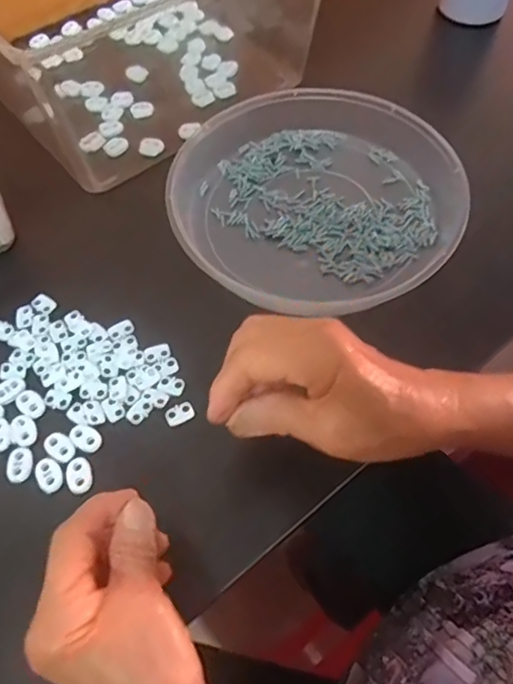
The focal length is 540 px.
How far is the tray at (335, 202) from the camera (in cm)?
44.7
